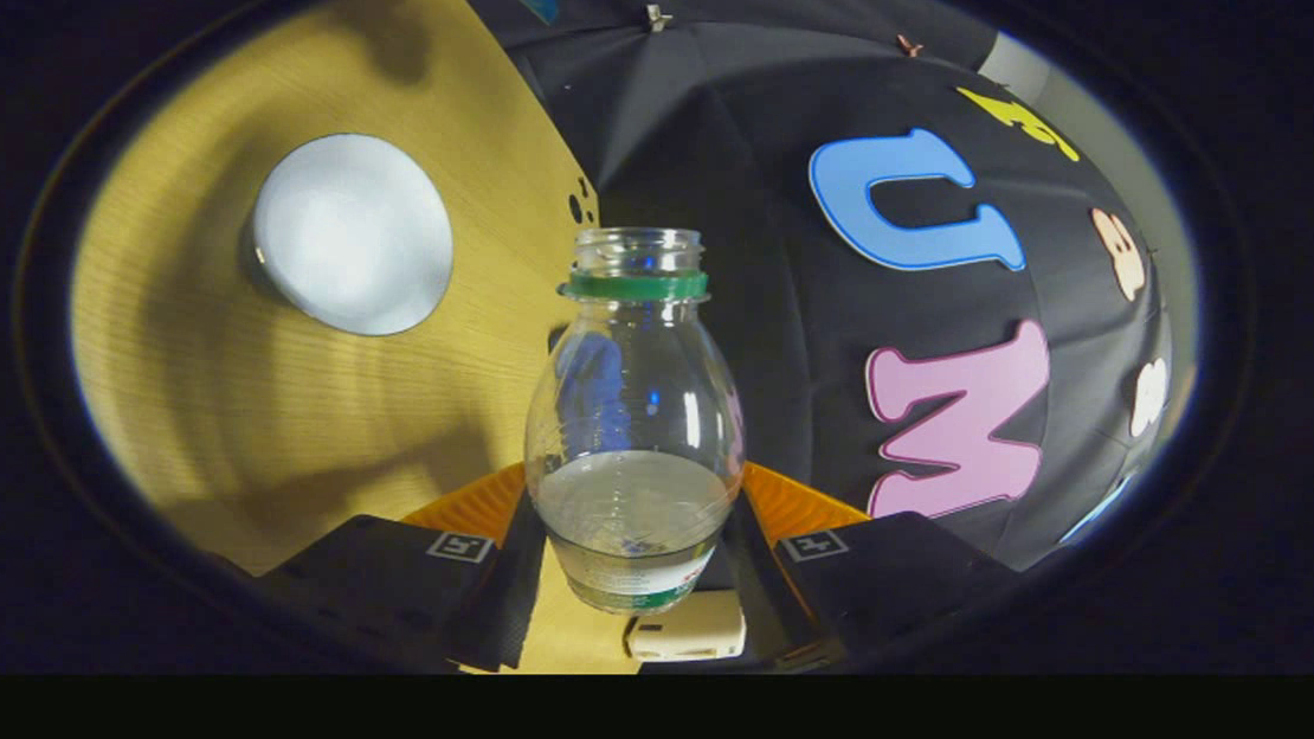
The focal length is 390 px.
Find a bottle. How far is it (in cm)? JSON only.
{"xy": [633, 421], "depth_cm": 9.1}
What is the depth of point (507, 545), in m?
0.08
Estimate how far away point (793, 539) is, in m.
0.08
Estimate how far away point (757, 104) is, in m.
0.51
